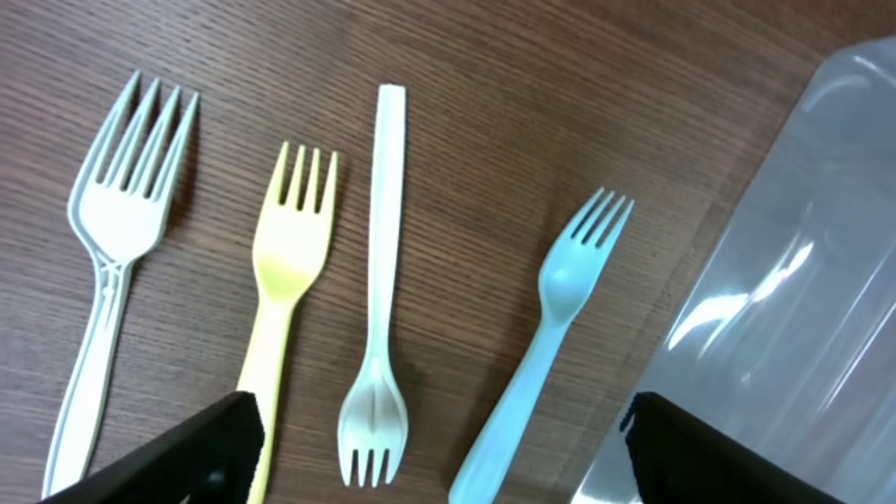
The white plastic fork at (371, 433), relative to the gripper: left side or right side? Answer in a sentence.

Relative to the end effector, the white plastic fork at (371, 433) falls on the left.

Vertically, in the gripper's view, how far is the white plastic fork at (371, 433) from the jaws' center line? Give it in meters. Answer in a sentence.

According to the wrist camera, the white plastic fork at (371, 433) sits relative to the claw's center line at 0.072 m down.

how far do the fingers have to go forward to get to the white plastic fork at (371, 433)
Give it in meters. Answer in a sentence.

To be level with the white plastic fork at (371, 433), the gripper must still advance 0.060 m.

